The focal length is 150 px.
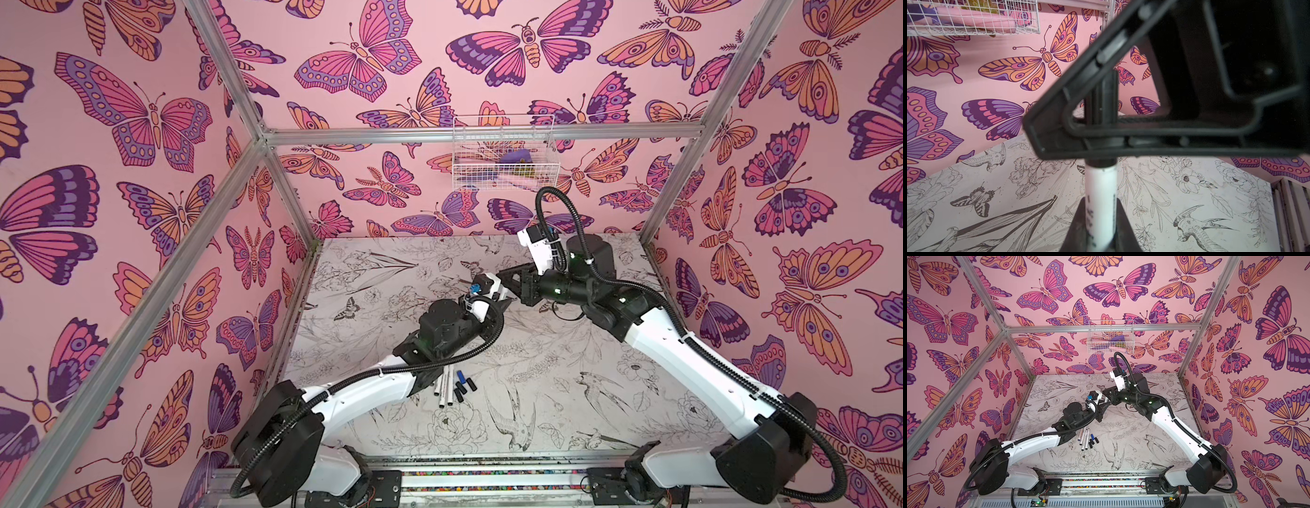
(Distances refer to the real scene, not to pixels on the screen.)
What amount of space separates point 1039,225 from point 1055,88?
36.5cm

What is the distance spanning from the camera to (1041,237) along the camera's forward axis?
0.995ft

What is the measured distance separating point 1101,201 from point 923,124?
0.518 m

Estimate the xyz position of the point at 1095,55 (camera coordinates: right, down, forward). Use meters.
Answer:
(-0.004, -0.019, 0.044)

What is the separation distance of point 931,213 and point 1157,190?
0.516m

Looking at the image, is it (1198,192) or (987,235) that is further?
(1198,192)

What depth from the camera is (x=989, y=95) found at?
423mm

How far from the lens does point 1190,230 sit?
35.4cm

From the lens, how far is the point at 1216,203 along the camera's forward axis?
0.414 m

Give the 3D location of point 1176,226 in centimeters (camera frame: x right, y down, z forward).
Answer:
(15.0, 20.8, 35.6)

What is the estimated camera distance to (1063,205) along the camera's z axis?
358mm

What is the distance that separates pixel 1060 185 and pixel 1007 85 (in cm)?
32.7

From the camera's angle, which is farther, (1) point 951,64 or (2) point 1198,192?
(2) point 1198,192

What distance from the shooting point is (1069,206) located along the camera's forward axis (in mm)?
356

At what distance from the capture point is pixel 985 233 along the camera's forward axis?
29.4 cm

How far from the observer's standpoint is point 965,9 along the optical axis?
0.714ft

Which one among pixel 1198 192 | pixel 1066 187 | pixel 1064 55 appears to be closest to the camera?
pixel 1066 187

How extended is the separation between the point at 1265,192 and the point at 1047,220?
1.946 ft

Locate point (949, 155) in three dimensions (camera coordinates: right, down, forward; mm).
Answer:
(-441, 77, 398)

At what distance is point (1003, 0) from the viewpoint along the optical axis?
0.347 meters

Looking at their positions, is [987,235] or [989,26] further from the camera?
[987,235]

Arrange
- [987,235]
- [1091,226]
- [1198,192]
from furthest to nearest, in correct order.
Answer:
[1198,192] → [987,235] → [1091,226]

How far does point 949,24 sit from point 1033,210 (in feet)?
1.147
